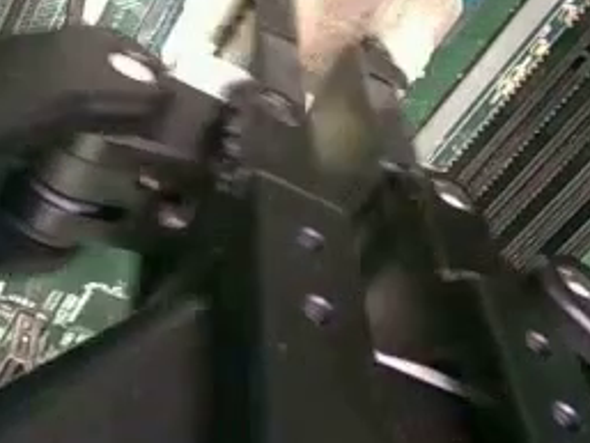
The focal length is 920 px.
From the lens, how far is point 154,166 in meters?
0.104

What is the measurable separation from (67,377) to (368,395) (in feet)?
0.080

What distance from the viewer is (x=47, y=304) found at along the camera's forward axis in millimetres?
213

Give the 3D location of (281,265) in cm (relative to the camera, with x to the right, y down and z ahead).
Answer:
(-0.1, 0.4, 8.6)

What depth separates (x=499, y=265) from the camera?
121 mm

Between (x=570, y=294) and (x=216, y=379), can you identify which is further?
(x=570, y=294)

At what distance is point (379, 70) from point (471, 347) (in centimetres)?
6.7

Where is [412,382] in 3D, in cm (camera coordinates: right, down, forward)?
(1.1, 1.6, 9.3)

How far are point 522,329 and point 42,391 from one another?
0.174 feet

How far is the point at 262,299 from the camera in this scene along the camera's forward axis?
80 millimetres

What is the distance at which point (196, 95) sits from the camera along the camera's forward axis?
114mm

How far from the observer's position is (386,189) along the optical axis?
4.94 inches

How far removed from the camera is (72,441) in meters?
0.066

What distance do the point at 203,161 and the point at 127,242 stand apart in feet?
0.042

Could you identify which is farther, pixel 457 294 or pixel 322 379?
pixel 457 294

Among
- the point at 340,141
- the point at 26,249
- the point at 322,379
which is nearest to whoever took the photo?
the point at 322,379

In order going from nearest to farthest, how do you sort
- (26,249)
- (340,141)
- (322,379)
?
1. (322,379)
2. (26,249)
3. (340,141)

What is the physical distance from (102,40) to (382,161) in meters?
0.043

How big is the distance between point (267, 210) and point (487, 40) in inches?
3.55

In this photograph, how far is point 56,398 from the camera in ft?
0.227

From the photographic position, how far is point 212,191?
0.106 metres

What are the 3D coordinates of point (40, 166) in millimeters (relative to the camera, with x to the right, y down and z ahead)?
(-28, -6, 99)

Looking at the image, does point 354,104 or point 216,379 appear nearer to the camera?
point 216,379
